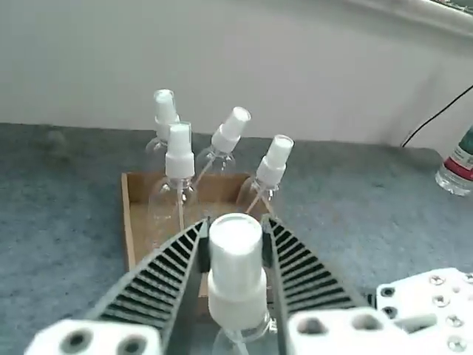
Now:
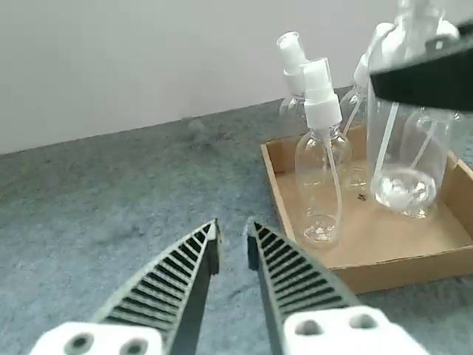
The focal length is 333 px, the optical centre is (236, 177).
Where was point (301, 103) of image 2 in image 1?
[164, 150]
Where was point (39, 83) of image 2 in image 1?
out of view
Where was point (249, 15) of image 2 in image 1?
[135, 49]
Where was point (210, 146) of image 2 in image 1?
[67, 161]
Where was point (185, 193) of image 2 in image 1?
[27, 206]
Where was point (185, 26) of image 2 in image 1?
[66, 37]
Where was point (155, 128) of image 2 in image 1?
[5, 127]
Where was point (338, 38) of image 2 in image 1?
[209, 94]
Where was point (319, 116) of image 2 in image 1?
[176, 168]
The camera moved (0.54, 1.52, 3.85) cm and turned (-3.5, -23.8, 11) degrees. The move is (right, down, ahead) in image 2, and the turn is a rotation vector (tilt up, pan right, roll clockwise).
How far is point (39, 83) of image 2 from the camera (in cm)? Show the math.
Match in image 1: out of view, so can't triangulate
Depth by eye ≈ 41.8 cm
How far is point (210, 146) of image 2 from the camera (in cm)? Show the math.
Match in image 1: (67, 161)
Lens distortion: small
With the camera's turn undone = (67, 161) rotated by (3.5, 23.8, -11) degrees = (215, 160)
Parallax in y = 160 − 146 = 14 px
Pixels from centre = 160 − 177 = -17 px
Depth = (focal length × move down − pixels from centre × move ahead) ÷ parallax = (333 × 1.52 − (-17) × 3.85) ÷ 14 = (506.16 − (-65.45)) ÷ 14 = 571.61 ÷ 14 = 40.8 cm
